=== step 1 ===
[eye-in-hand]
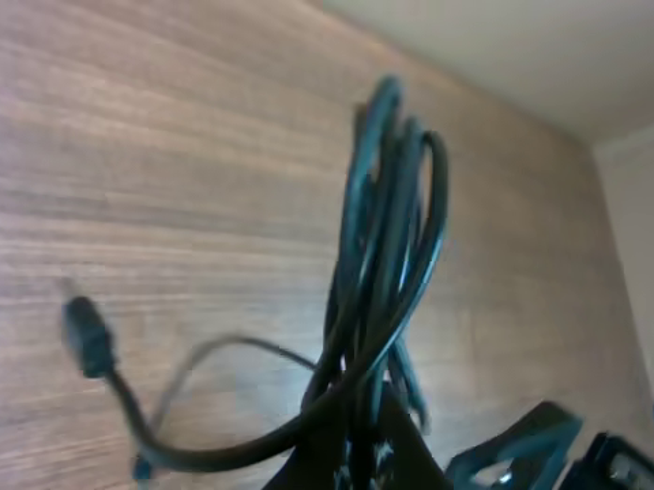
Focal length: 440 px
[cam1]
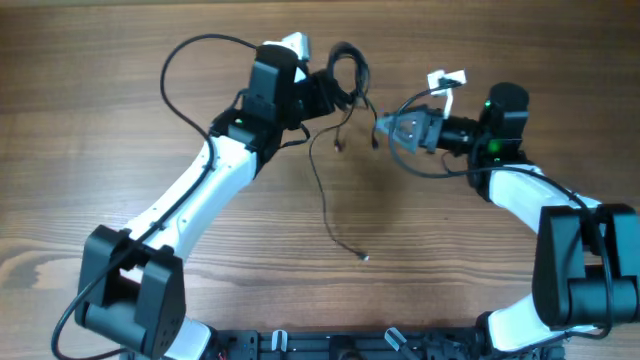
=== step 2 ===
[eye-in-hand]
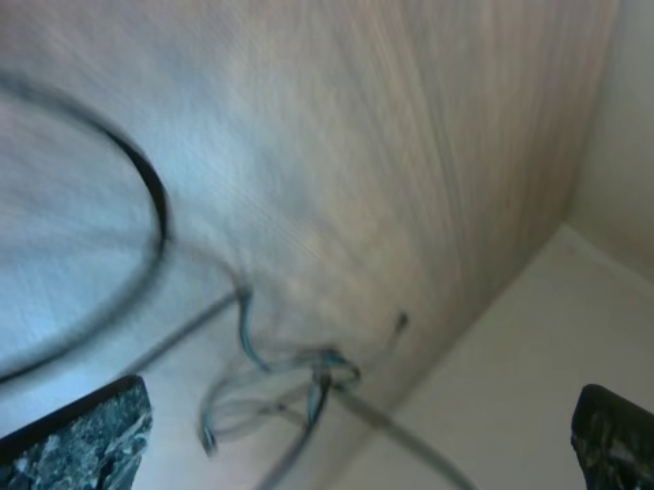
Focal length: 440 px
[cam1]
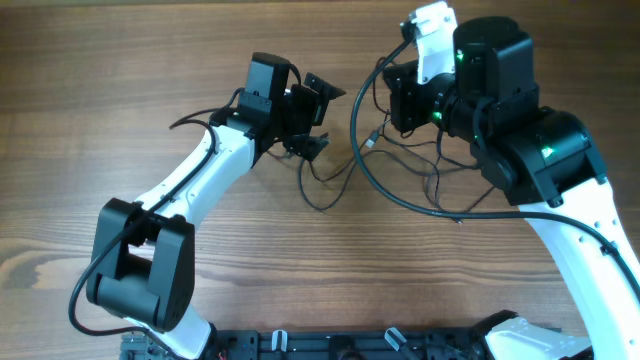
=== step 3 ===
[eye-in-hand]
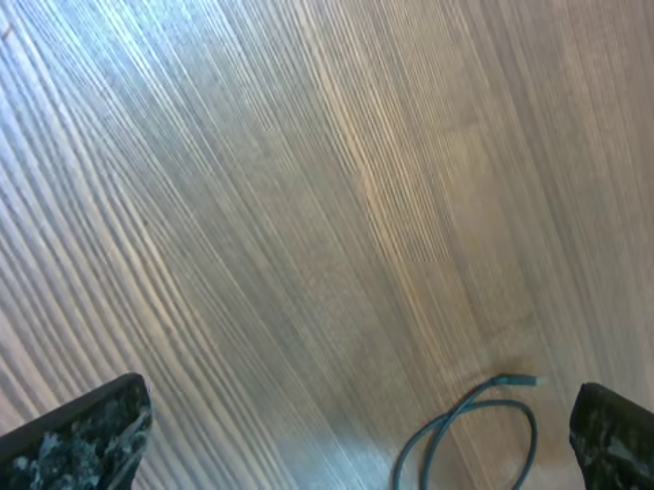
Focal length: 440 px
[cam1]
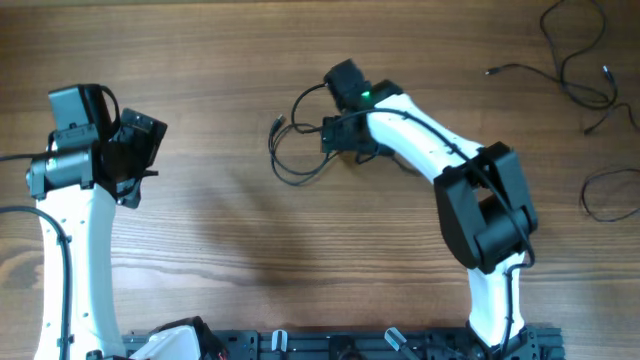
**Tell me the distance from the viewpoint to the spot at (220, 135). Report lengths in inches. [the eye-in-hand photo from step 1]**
12.6

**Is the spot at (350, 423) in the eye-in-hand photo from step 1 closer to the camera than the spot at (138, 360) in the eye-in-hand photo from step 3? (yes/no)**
yes

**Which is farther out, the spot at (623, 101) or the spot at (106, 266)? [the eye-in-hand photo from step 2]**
spot at (623, 101)

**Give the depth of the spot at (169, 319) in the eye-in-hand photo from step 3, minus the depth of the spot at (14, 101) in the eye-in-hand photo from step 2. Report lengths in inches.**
5.0

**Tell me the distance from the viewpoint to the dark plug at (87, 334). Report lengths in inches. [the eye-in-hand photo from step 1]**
9.6

